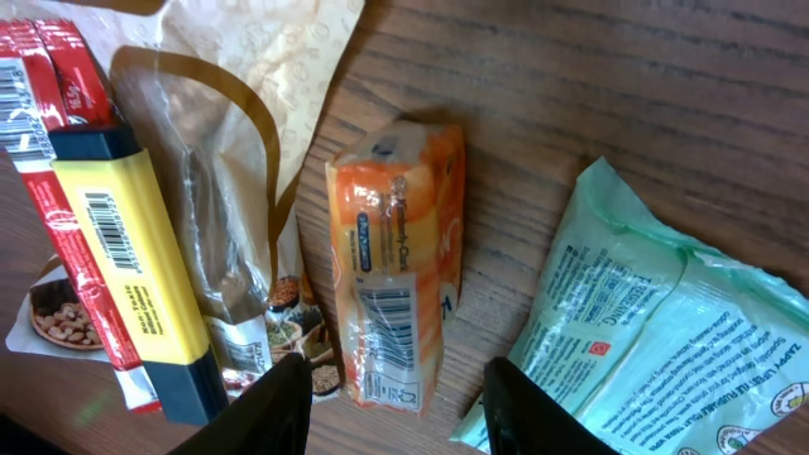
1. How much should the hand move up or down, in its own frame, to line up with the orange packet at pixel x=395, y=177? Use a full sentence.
For the arm to point straight at the orange packet at pixel x=395, y=177, its up/down shift in the end effector's frame is 4.4 cm up.
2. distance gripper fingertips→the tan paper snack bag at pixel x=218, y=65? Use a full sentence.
The gap between the jaw tips and the tan paper snack bag at pixel x=218, y=65 is about 9.5 cm.
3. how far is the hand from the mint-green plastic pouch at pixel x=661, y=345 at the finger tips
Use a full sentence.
The mint-green plastic pouch at pixel x=661, y=345 is located 7.3 cm from the end effector's fingertips.
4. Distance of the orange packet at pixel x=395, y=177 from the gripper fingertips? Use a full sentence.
Distance from the claw tips to the orange packet at pixel x=395, y=177 is estimated at 4.6 cm.
